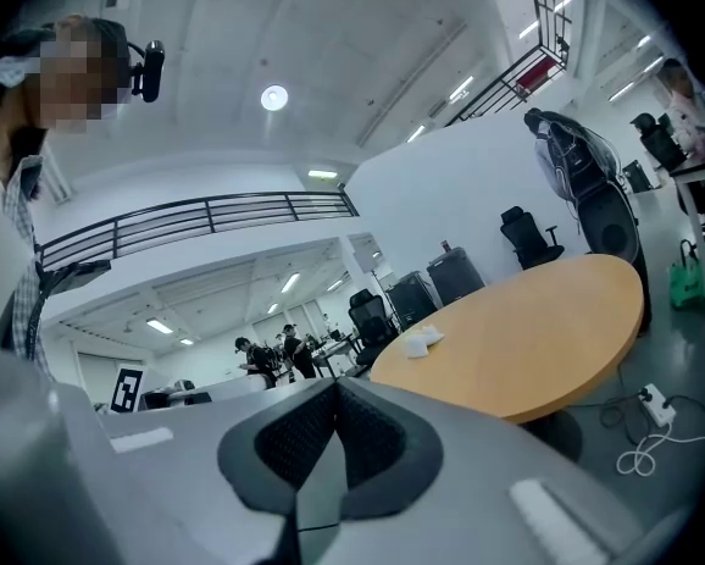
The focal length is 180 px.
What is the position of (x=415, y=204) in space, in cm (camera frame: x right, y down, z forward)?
(103.8, -128.5, 286.1)

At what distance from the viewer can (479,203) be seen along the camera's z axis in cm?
219.2

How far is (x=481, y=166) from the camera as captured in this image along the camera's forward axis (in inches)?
79.70

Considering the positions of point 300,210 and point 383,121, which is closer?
point 300,210

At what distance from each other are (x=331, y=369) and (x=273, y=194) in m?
2.972

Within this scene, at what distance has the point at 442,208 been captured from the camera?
257.6cm

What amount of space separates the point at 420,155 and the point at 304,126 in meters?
3.106

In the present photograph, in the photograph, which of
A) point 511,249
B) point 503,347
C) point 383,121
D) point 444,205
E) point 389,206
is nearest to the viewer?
point 503,347

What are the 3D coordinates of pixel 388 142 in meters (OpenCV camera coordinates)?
(1.253, -4.709, 5.364)

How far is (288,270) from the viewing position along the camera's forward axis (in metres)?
3.886

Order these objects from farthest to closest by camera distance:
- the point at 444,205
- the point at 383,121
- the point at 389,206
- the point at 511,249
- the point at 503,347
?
the point at 383,121 > the point at 389,206 > the point at 444,205 > the point at 511,249 > the point at 503,347

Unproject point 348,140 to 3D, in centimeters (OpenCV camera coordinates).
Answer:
(-7.7, -419.5, 474.1)

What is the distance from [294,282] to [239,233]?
229.6 centimetres

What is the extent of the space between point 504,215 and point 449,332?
7.579 feet

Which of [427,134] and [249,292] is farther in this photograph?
[249,292]

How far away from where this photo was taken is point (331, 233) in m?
3.097

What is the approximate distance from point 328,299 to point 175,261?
4.445 metres

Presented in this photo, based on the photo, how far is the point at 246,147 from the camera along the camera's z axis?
2.845m

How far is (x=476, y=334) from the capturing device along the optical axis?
0.482 meters

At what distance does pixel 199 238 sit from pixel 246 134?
2.591 metres

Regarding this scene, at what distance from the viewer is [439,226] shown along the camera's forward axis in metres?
2.679

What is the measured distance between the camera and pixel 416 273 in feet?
9.158

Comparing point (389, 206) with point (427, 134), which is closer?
point (427, 134)
